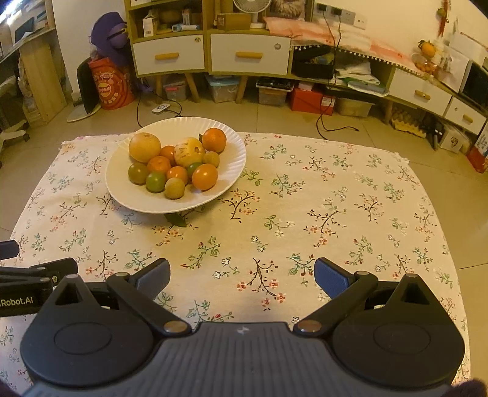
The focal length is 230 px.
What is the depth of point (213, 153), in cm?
31.6
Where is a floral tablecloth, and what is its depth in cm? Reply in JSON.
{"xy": [335, 208], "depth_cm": 30.9}
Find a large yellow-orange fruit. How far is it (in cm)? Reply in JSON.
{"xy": [144, 147], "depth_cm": 30.8}
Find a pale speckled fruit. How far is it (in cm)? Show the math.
Position in the image: (189, 152)
Edges: (174, 157), (203, 147)
Size in pixels = sqrt((203 - 174)**2 + (157 - 147)**2) = 31 px
True size ~ 4.5 cm
Depth = focal length * true size / size in pixels = 230 * 4.5 / 31 = 33.4 cm
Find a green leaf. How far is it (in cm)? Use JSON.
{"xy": [176, 219], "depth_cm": 29.9}
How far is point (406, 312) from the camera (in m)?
0.053
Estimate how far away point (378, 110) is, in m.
1.149
